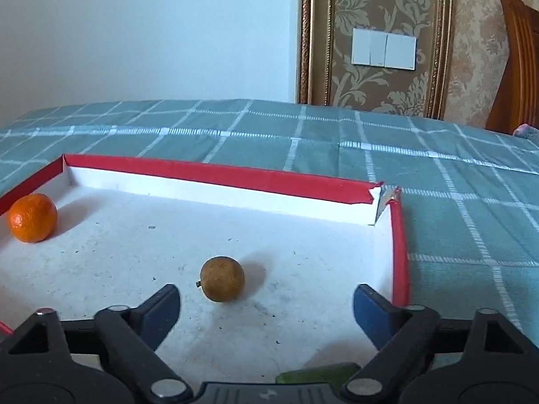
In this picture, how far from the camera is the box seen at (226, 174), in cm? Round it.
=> That's 27 cm.
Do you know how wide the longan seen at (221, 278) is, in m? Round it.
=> 0.03 m, roughly.
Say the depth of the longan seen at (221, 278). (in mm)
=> Looks like 181 mm.
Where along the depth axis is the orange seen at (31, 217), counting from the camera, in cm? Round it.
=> The depth is 21 cm.
